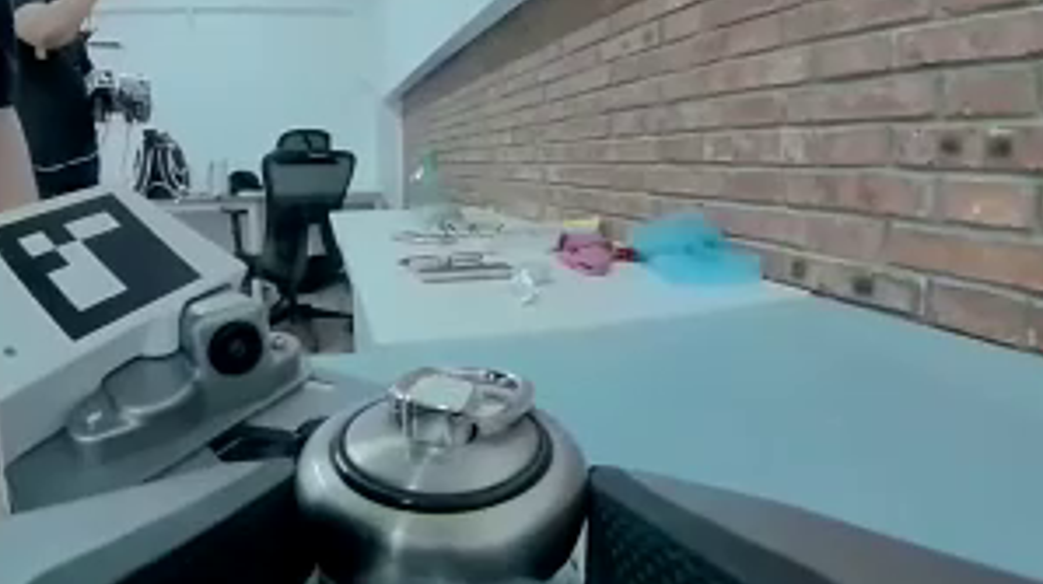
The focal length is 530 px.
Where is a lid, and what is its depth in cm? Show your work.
Position in the image: (456, 438)
Endpoints: (337, 440), (547, 440)
Size in pixels = 547 - 337 = 210 px
Physical size ≈ 3.6 cm
Depth = focal length × physical size / size in pixels = 530 × 3.6 / 210 = 9.1 cm
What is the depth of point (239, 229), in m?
2.870
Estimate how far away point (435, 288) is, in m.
0.720
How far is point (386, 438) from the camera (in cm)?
8.4
